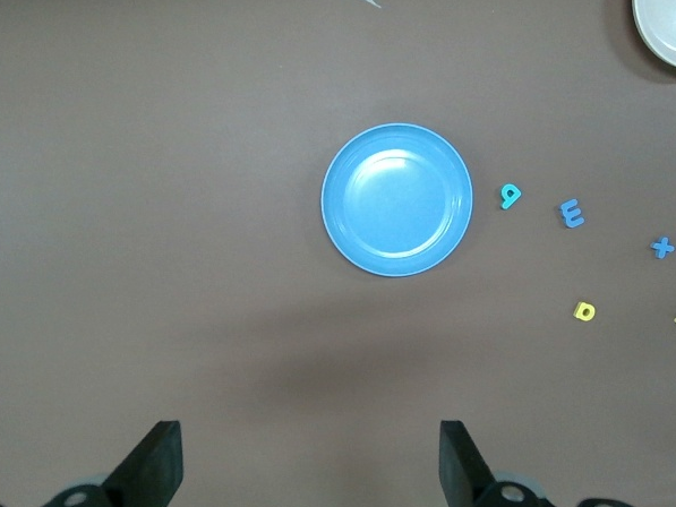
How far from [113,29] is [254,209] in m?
0.286

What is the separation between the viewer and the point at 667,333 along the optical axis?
0.623 m

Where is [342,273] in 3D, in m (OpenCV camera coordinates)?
(0.006, 0.028, 0.604)

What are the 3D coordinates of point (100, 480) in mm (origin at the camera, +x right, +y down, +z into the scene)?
(-350, 335, 633)

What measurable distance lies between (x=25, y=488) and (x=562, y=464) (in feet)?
2.619

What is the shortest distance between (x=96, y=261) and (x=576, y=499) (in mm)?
785

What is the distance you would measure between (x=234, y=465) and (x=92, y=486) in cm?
59.4

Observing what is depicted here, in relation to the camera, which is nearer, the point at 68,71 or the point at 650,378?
the point at 68,71

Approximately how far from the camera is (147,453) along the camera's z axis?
12.6 centimetres

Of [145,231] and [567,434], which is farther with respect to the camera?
[567,434]

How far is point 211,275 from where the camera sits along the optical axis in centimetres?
60.1

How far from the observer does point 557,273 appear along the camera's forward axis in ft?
2.000

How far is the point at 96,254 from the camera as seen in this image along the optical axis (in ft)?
1.953

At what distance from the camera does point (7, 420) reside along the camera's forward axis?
0.621m

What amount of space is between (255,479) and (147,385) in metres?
0.210

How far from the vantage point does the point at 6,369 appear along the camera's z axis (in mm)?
612

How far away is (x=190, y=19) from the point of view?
1.843 feet

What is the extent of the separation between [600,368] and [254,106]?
610 millimetres

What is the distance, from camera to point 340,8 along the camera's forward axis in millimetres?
564

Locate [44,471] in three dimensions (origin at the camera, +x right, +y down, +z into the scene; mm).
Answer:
(-431, 320, 632)
